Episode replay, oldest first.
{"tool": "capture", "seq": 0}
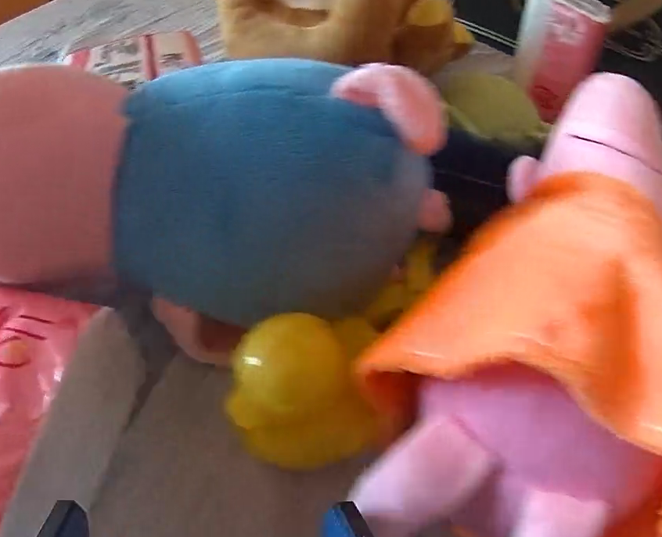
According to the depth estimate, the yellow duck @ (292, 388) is 12.7 centimetres from the camera.
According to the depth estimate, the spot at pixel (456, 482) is 10.5 centimetres from the camera.
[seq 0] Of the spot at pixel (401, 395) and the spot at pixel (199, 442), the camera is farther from the spot at pixel (199, 442).
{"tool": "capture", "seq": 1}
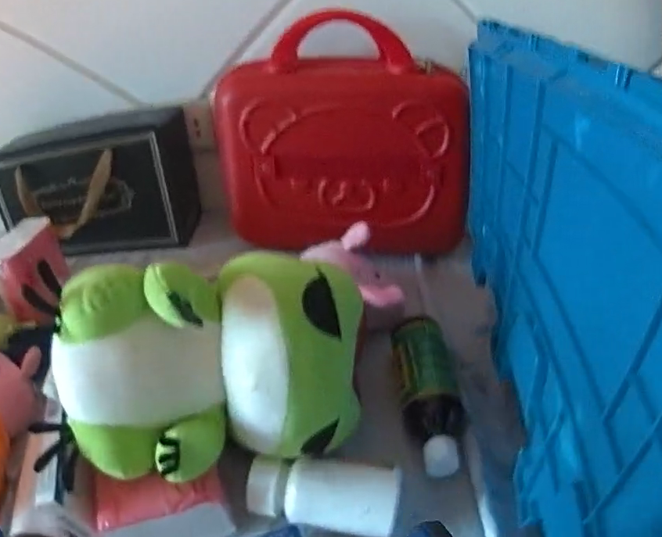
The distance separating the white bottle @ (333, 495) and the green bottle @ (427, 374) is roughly 13.7 centimetres.
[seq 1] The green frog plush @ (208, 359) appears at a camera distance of 27.9 centimetres.
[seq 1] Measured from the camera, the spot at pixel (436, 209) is 55.5 centimetres away.
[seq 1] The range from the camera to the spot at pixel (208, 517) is 27.8 centimetres.
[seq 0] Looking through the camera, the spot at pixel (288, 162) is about 13.2 centimetres away.
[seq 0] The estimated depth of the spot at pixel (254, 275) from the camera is 14.1 centimetres.
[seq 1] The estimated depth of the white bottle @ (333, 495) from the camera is 28.4 centimetres.
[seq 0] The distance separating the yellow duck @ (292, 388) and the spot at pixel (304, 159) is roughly 6.3 centimetres.
